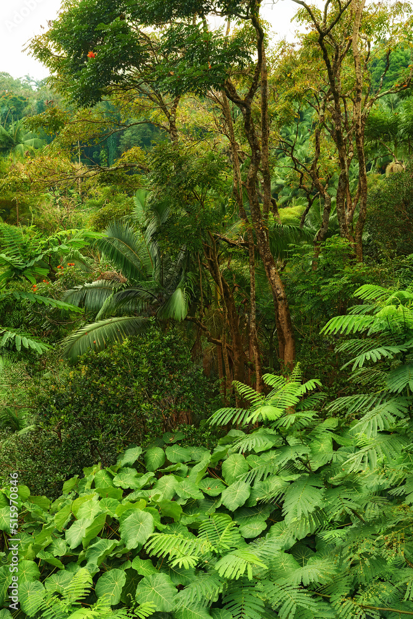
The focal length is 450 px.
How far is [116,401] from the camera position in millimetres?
6098

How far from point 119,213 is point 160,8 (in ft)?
16.5

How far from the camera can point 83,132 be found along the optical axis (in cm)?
1049

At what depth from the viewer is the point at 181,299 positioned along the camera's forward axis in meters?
7.00

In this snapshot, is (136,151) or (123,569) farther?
(136,151)

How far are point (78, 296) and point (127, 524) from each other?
5027 mm

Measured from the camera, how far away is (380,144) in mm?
15703

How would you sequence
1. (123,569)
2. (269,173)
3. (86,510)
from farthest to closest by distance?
(269,173)
(86,510)
(123,569)

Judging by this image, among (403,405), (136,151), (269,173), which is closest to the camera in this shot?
(403,405)

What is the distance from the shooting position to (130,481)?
455cm

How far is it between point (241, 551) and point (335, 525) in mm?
712

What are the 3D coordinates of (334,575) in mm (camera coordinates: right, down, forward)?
(757, 1571, 2631)

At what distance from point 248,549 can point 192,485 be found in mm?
1520

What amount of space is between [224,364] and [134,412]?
92.3 inches

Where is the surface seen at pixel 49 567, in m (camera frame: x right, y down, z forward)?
(-1.25, 2.06, 3.55)

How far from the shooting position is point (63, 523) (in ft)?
12.7

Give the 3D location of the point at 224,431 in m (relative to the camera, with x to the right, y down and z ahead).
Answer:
(0.27, 1.83, 6.69)

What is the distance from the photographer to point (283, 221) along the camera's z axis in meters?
10.5

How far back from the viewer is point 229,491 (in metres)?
3.88

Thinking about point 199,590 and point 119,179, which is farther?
point 119,179

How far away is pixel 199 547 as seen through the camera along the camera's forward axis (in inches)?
98.3

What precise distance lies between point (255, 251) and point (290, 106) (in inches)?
161

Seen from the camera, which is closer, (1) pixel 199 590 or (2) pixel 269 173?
(1) pixel 199 590
